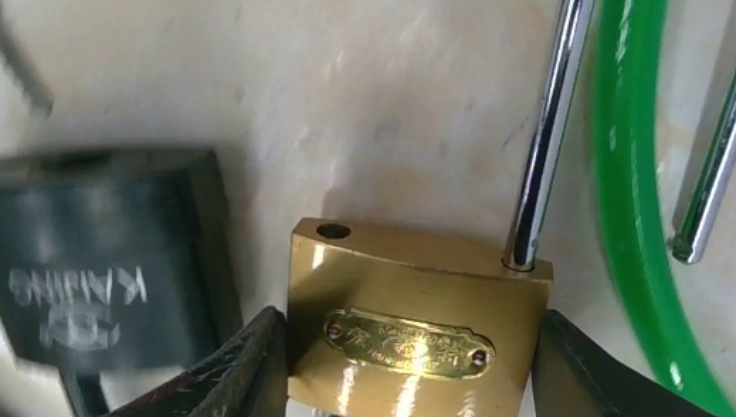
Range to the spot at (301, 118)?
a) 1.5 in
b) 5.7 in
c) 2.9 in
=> b
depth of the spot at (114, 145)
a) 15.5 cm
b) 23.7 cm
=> a
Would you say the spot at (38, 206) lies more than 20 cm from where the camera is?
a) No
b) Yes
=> a
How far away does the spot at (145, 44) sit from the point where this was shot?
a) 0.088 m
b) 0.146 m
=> b
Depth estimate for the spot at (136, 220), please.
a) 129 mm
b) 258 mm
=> a
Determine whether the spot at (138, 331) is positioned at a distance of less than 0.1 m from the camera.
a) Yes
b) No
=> b
